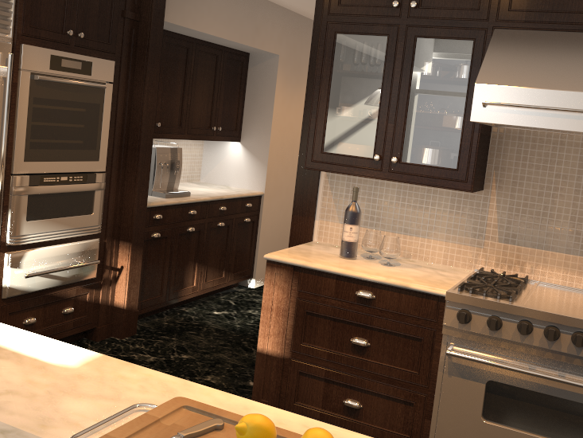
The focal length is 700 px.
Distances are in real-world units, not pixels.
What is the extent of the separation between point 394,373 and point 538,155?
1.31m

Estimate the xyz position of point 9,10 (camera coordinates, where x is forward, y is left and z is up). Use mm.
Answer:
(3627, 1487, 1095)

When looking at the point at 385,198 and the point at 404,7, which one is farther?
the point at 385,198

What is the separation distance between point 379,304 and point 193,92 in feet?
9.89

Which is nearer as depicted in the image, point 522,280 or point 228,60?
point 522,280

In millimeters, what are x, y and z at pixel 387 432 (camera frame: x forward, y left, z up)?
(3387, -455, -1004)

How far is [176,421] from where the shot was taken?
153 centimetres

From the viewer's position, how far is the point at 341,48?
3.65 m

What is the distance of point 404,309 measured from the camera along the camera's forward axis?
10.8ft

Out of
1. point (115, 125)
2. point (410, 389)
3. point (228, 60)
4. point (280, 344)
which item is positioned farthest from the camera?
point (228, 60)

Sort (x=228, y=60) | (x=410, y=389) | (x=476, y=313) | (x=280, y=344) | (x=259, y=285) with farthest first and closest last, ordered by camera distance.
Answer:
(x=259, y=285)
(x=228, y=60)
(x=280, y=344)
(x=410, y=389)
(x=476, y=313)

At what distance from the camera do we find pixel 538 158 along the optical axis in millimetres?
3563

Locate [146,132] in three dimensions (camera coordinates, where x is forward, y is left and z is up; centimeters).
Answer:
(465, 97, 58)

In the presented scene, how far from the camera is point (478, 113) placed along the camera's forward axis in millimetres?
3088

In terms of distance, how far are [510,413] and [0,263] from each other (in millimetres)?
2711

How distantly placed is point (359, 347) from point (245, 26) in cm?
322

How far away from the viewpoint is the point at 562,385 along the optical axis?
3015mm

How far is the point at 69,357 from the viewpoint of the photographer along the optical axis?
6.10 feet

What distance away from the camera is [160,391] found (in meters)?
1.71

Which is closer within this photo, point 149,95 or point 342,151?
point 342,151

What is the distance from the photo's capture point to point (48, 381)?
1.70 metres

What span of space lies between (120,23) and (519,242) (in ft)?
8.97

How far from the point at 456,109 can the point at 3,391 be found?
2511mm
